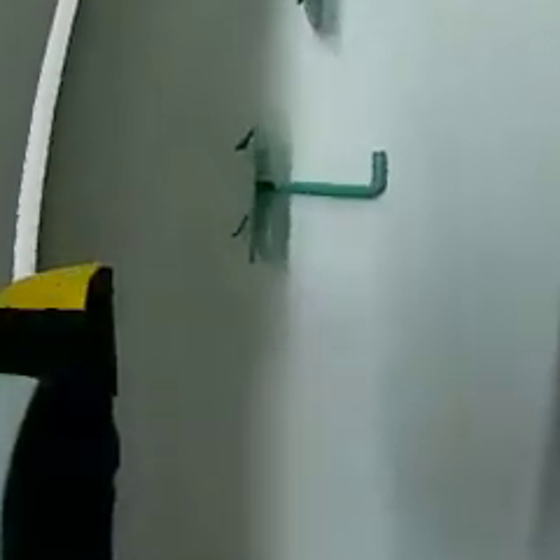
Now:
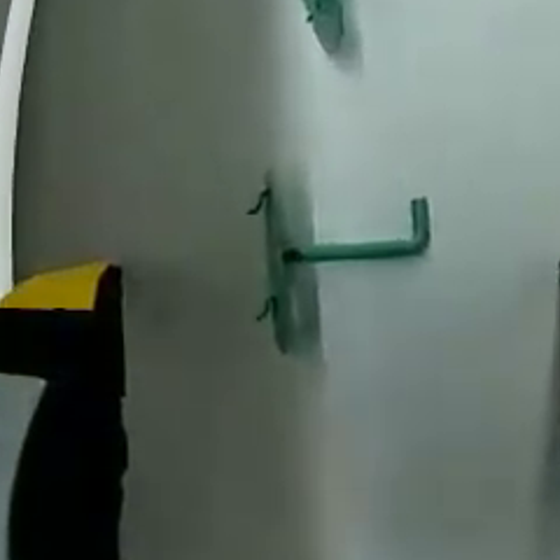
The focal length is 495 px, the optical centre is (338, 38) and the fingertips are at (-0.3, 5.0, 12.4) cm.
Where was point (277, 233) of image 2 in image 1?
[258, 167]
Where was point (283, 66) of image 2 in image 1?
[276, 40]
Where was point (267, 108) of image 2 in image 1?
[260, 72]
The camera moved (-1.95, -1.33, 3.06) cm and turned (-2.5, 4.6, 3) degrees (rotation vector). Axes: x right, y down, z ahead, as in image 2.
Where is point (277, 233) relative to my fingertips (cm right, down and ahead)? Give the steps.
In image 1: (258, 167)
Lens distortion: large, but it has little effect on this depth
With the camera's turn undone = (258, 167) rotated by (2.5, -4.6, -3) degrees = (224, 151)
Disparity in y = 151 - 233 = -82 px
Pixels from centre = 151 - 38 = 113 px
Depth = (focal length * move down - pixels from centre * move ahead) / disparity = (495 * (-1.33) - 113 * 3.06) / (-82) = (-658.35 - 345.78) / (-82) = -1004.13 / (-82) = 12.2 cm
Right of the camera ~ -1.6 cm
Down from the camera ~ 5.1 cm
From the fingertips = (right, down, depth) - fingertips = (-1.6, 5.1, 12.2) - (-0.3, 5.0, 12.4) = (-1.3, 0.1, -0.2) cm
Is that point where the fingertips would close? yes
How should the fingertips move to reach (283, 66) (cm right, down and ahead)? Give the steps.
In image 1: (276, 40)
Lens distortion: small
With the camera's turn undone = (276, 40) rotated by (2.5, -4.6, -3) degrees = (235, 23)
Disparity in x = 235 - 283 = -48 px
Pixels from centre = 235 - 338 = -103 px
Depth = (focal length * move right - pixels from centre * move ahead) / disparity = (495 * (-1.95) - (-103) * 3.06) / (-48) = (-965.25 - (-315.18)) / (-48) = -650.07 / (-48) = 13.5 cm
Right of the camera = (x - centre x) * depth / focal length = (283 - 338) * 13.5 / 495 = -1.5 cm
Down from the camera = (y - centre y) * depth / focal length = (66 - 38) * 13.5 / 495 = 0.8 cm
From the fingertips = (right, down, depth) - fingertips = (-1.5, 0.8, 13.5) - (-0.3, 5.0, 12.4) = (-1.2, -4.2, 1.1) cm
Is that point where the fingertips would close? no
